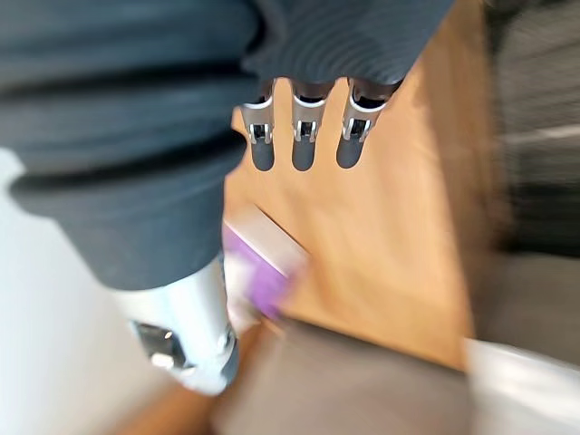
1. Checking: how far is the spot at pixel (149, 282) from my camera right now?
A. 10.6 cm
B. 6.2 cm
B
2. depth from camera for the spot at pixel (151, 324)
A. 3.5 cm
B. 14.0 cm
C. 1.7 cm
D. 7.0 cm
D
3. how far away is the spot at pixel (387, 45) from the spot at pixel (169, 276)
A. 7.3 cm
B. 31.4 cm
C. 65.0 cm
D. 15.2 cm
A
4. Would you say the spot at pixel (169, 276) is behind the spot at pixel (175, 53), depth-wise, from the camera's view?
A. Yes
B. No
A
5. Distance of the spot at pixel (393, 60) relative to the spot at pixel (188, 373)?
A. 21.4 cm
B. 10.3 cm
B
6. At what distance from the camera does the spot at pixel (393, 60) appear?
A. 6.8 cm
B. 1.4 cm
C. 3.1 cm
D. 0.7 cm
A
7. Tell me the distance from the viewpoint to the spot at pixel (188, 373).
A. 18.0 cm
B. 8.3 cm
B
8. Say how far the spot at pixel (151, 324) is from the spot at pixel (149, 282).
1.5 cm
